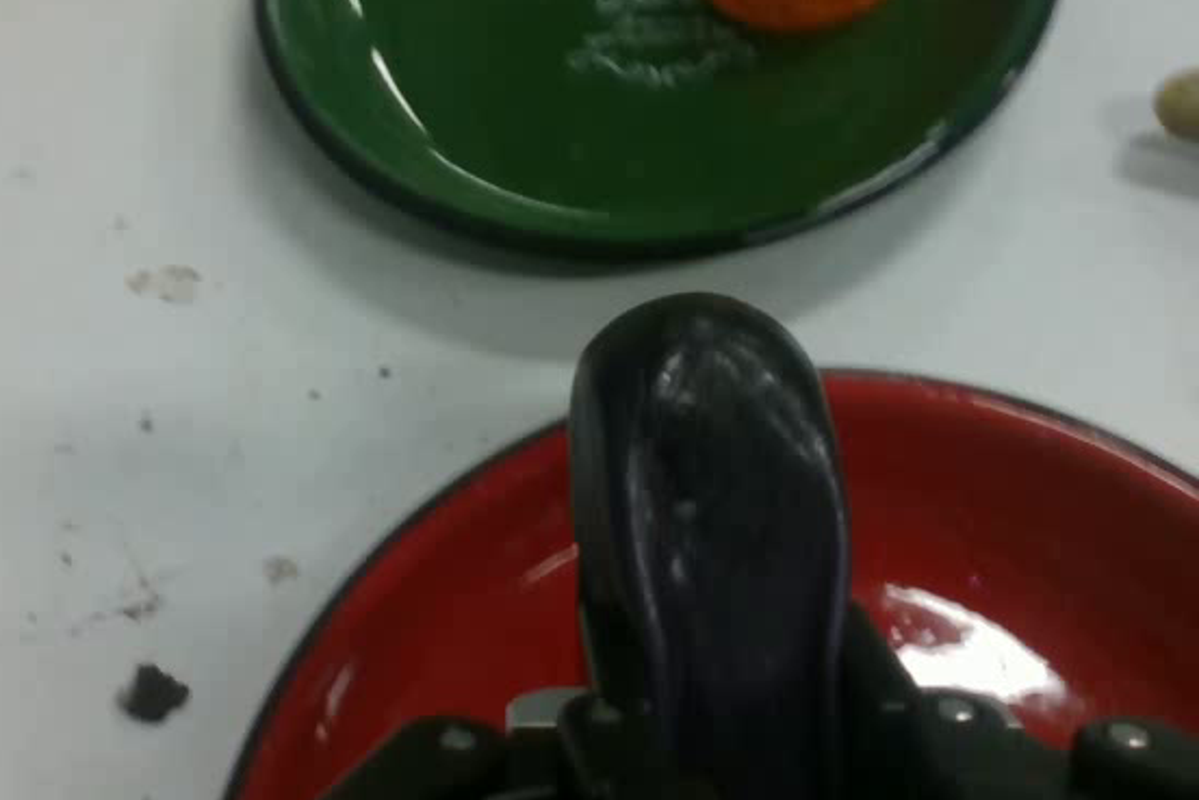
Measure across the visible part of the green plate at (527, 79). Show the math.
Physical size ≈ 18.8 cm
Edges: (282, 87), (1009, 87)
Size in the image = 1009 - 282 = 727 px
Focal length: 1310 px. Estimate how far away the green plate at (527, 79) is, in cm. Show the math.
Distance = focal length × physical size / size in the image = 1310 × 18.8 / 727 = 33.9 cm
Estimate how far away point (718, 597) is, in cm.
15.7
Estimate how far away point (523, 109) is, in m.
0.371
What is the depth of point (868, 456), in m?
0.297
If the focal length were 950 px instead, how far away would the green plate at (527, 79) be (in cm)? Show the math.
Distance = focal length × physical size / size in the image = 950 × 18.8 / 727 = 24.6 cm
